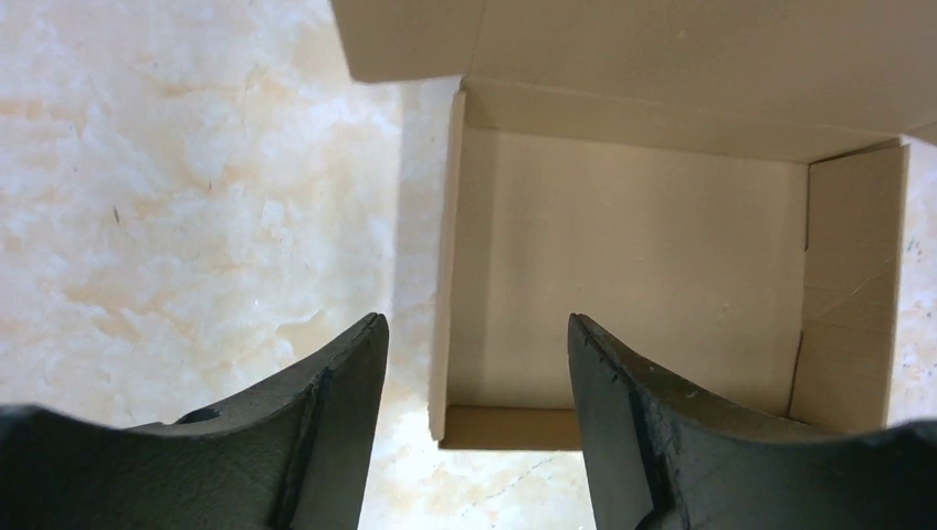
From the hand's current position, the box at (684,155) is to the right.
The fingertips would draw even with the box after a forward move of 18cm.
